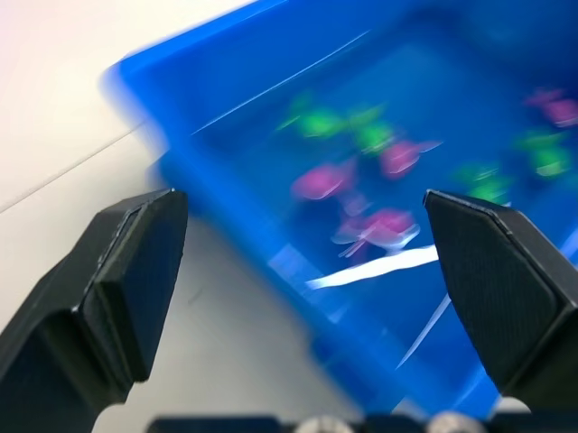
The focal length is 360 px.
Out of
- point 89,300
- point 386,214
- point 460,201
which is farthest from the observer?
point 386,214

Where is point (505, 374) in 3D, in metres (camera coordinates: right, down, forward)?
(0.043, 0.031, 0.069)

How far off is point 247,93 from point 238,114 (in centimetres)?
1.3

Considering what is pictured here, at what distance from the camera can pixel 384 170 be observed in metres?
0.214

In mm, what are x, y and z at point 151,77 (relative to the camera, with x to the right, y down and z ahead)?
(-64, -64, 164)

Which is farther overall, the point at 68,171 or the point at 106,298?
the point at 68,171

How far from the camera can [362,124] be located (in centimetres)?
23.0

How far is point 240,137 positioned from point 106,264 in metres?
0.169

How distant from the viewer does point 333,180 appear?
0.204 meters

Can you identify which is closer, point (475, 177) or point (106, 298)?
point (106, 298)

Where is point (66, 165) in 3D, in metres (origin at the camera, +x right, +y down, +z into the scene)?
(-0.146, -0.033, 0.231)

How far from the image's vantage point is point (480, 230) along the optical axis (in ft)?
0.242

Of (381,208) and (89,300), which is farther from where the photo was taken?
(381,208)

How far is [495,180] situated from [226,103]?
167mm

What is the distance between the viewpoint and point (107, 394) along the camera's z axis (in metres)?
0.066

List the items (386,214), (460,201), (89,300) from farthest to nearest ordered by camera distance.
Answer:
(386,214)
(460,201)
(89,300)

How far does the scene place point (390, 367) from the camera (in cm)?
10.8

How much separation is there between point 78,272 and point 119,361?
0.019 metres

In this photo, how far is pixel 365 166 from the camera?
21.4cm

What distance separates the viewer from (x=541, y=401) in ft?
0.205

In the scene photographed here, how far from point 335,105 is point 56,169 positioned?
18.8 cm

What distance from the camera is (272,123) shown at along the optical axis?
0.739 ft

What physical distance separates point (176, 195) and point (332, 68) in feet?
0.637
